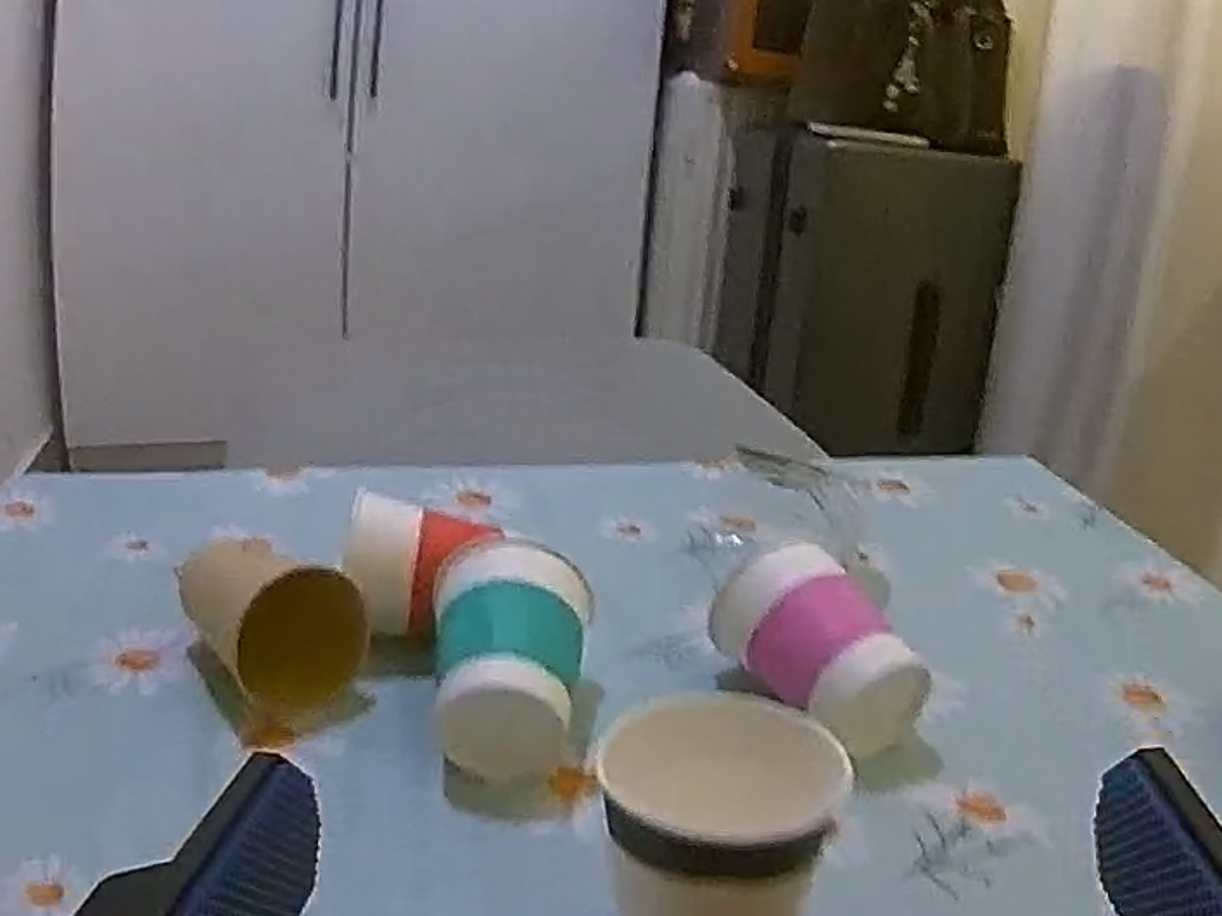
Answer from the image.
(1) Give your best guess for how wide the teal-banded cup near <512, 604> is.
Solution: 60 millimetres
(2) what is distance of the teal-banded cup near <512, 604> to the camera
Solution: 438 millimetres
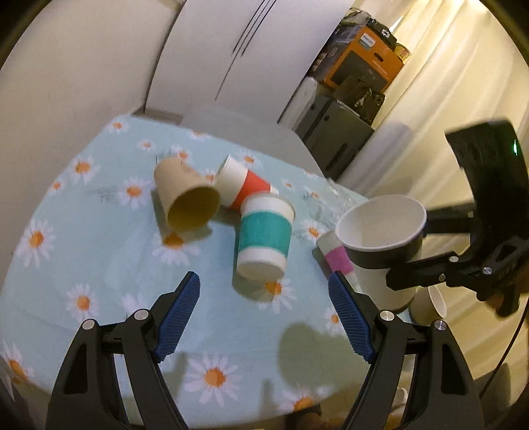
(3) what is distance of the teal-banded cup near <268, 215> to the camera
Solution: 233 millimetres
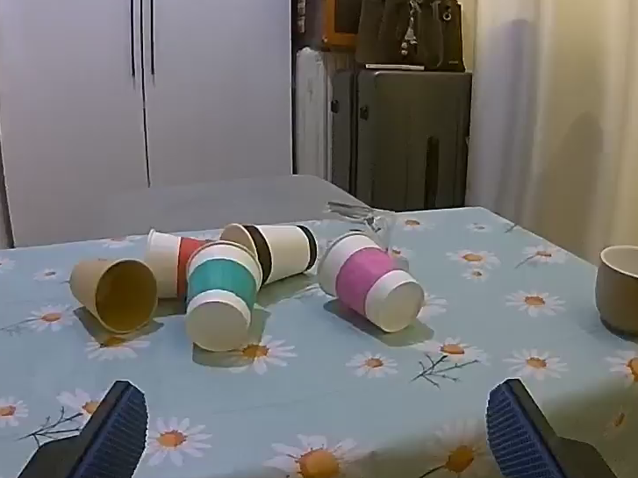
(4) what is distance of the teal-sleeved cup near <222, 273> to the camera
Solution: 473 millimetres
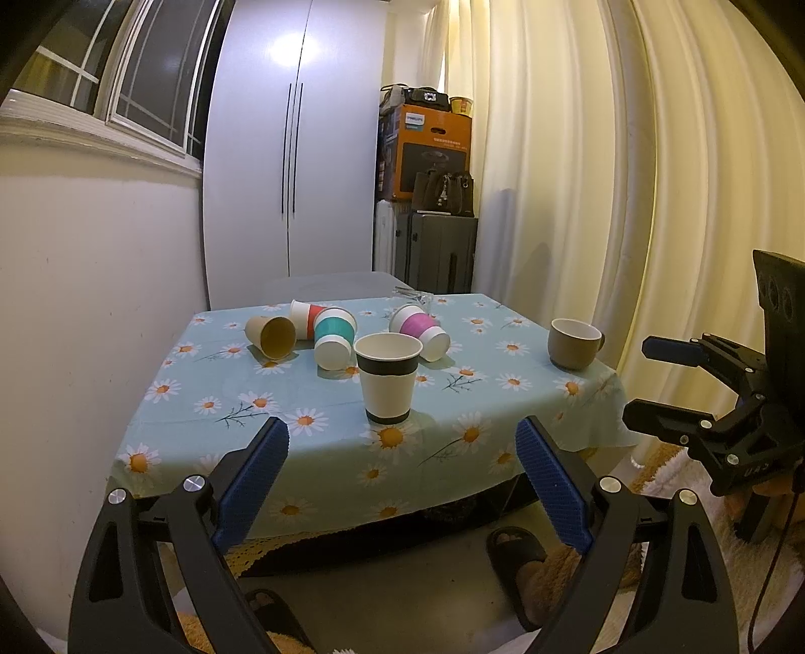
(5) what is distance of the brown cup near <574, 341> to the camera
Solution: 460 millimetres
